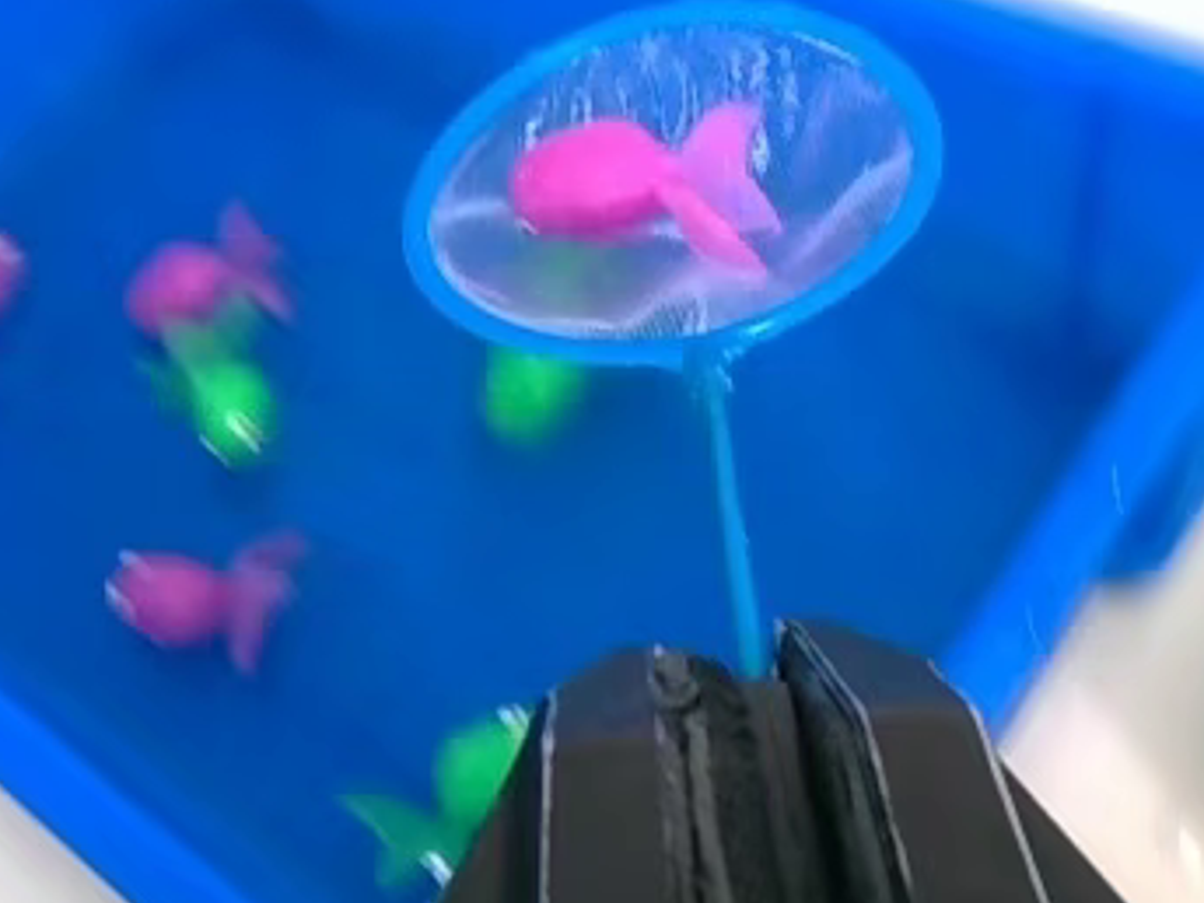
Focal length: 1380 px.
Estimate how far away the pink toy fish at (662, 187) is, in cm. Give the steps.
Physical size ~ 3.5 cm
Edge pixels: (512, 187), (757, 187)
Size in pixels = 757 - 512 = 245 px
Depth = focal length * physical size / size in pixels = 1380 * 3.5 / 245 = 19.7 cm
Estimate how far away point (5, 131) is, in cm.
31.5
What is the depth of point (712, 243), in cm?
19.4
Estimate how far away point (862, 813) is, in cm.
6.7
